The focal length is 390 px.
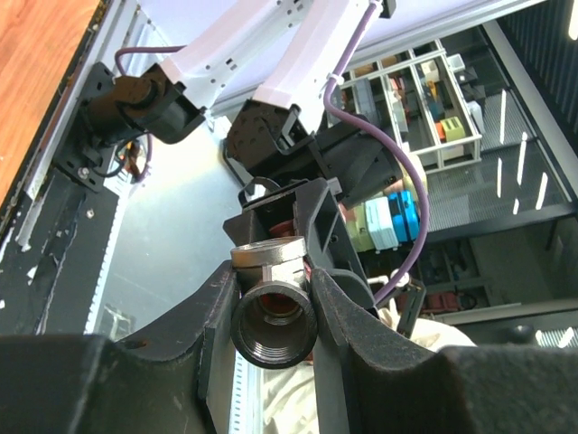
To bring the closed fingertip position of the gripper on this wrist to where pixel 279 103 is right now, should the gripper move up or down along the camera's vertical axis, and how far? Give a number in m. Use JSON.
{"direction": "up", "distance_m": 0.129}

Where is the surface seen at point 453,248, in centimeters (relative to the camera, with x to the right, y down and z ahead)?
(180.7, 34.4, 432.4)

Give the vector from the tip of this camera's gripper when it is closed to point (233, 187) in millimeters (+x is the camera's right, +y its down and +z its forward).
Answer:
(-125, -88, 757)

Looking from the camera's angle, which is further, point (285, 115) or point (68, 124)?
point (68, 124)

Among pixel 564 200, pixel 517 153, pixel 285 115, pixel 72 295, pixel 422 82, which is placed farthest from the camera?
pixel 422 82

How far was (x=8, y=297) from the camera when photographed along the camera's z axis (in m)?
0.361

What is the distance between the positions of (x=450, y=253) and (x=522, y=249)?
0.690m

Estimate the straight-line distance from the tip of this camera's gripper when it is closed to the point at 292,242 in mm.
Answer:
23

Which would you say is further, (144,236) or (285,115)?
(144,236)

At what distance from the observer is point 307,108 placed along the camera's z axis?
15.28 inches

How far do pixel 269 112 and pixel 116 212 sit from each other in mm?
279

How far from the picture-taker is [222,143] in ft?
2.985

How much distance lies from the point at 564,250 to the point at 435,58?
8.231 ft

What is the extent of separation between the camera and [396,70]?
4693 millimetres

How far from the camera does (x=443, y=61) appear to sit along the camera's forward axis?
447.2cm

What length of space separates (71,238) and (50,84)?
0.637 feet

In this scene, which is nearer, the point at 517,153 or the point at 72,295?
the point at 72,295

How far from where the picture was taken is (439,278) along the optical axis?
4.311 metres

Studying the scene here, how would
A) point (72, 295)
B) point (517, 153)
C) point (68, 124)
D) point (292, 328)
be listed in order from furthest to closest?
point (517, 153)
point (68, 124)
point (72, 295)
point (292, 328)

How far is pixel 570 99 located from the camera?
3825 millimetres

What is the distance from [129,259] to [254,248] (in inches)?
17.66

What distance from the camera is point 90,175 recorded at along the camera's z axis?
48.7 cm

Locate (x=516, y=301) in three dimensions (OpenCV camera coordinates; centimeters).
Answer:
(224.9, 83.8, 389.4)

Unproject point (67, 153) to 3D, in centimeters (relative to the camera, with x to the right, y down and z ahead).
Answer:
(-26.8, -7.7, 46.0)

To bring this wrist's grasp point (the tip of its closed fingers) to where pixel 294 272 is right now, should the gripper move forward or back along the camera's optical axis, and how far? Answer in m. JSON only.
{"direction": "back", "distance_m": 0.022}

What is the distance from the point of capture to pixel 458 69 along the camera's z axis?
14.904 feet

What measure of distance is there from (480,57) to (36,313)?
17.778 ft
